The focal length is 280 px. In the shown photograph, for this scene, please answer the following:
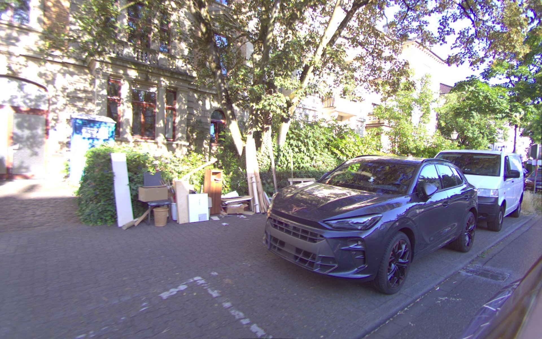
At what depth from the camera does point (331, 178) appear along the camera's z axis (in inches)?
190

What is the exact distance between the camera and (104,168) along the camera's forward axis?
224 inches

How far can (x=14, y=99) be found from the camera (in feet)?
34.2

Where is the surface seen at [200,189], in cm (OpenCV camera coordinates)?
(-167, 55, 699)

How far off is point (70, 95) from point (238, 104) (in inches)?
275

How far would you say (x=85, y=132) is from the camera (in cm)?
892

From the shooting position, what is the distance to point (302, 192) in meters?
3.80

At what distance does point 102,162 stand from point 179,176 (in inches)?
69.7

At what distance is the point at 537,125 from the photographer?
21.6 m

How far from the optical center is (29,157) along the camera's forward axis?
10.8 meters

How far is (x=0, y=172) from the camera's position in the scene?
10.3 metres

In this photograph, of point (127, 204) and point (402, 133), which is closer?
point (127, 204)

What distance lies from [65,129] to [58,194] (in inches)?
154

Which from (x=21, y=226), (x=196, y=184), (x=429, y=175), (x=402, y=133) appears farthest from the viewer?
(x=402, y=133)

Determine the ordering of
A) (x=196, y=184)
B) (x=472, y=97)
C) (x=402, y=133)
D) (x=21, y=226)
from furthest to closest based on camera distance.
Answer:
1. (x=402, y=133)
2. (x=472, y=97)
3. (x=196, y=184)
4. (x=21, y=226)

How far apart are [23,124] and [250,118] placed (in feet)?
30.9

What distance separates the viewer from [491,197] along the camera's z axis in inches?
249

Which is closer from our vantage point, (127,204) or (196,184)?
(127,204)

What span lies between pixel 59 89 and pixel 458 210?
13.4 meters

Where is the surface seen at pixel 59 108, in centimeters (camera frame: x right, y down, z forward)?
(-819, -217, 1102)

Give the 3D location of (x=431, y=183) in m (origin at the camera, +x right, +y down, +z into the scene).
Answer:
(2.61, 0.26, 4.47)

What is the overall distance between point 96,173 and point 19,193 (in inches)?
175

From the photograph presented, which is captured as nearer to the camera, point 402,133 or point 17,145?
point 17,145
